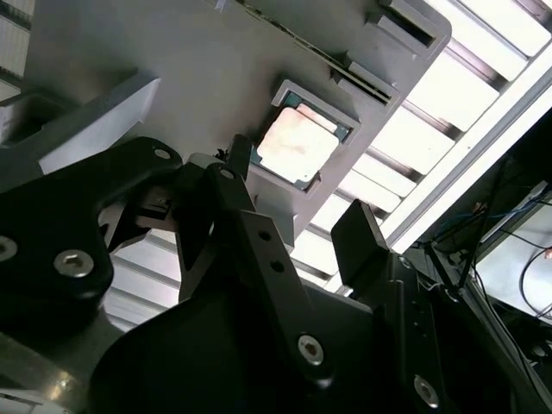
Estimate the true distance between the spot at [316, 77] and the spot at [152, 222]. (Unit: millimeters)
around 151 millimeters
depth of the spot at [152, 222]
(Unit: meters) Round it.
around 0.10 meters
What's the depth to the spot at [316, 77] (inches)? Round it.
around 8 inches
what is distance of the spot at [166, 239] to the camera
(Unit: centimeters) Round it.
around 29 centimeters
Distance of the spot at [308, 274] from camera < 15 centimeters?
no
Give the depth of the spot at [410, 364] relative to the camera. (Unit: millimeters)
around 71 millimeters
